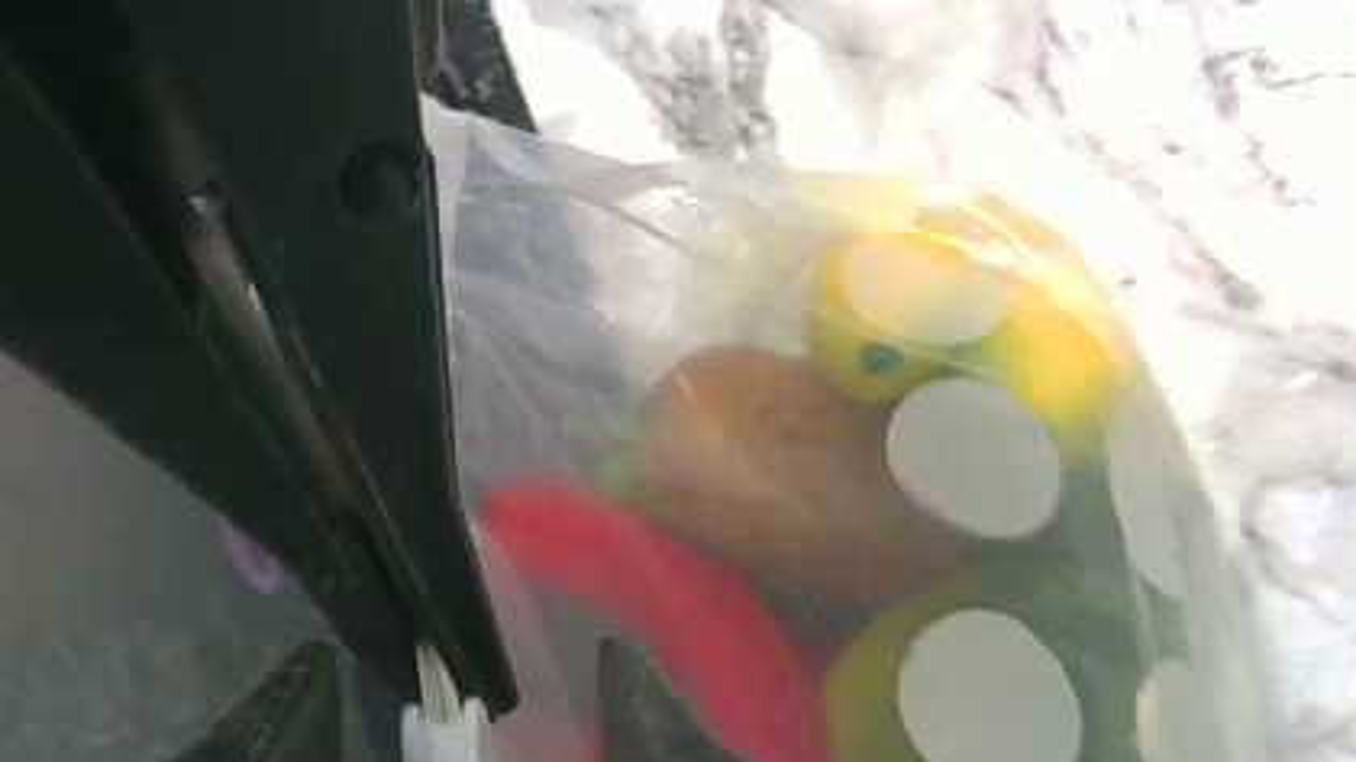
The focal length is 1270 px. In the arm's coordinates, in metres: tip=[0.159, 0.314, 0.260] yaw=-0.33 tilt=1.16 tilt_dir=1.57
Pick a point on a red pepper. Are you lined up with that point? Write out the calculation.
Red pepper: at (576, 540)
Going straight down, the gripper lands at: (473, 665)
Offset right in the image ≈ -0.017 m, after correcting for the viewing angle (in raw pixels, the point is right of the landing spot)
Offset up in the image ≈ 0.022 m
Image right, in the arm's axes = (cos(yaw), sin(yaw)) = (cos(-0.33), sin(-0.33)) = (0.946, -0.324)
Image up, in the arm's axes = (-sin(yaw), cos(yaw)) = (0.324, 0.946)
Move = offset right * image right + offset up * image up = -0.017 * (0.946, -0.324) + 0.022 * (0.324, 0.946) = (-0.009, 0.026) m
Target = tip + move = (0.159, 0.314) + (-0.009, 0.026) = (0.150, 0.340) m
Distance to move = sqrt((-0.009)^2 + 0.026^2) = 0.028 m
Lined up (within 0.02 m)? 0.028 >= 0.02, so no
